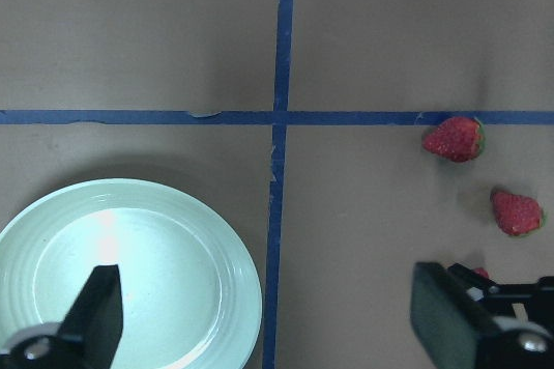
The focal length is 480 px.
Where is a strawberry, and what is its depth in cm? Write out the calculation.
Location: (456, 140)
Opposite edges: (447, 159), (462, 116)
Size in the image = √((462 - 447)² + (159 - 116)²) = 46 px
True size ≈ 3.1 cm
Distance from the camera = focal length · true size / size in the image = 480 · 3.1 / 46 = 32.3 cm
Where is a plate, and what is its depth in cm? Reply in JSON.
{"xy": [192, 294], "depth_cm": 36.2}
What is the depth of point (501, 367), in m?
0.093
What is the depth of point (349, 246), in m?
0.367
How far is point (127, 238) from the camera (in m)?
0.347
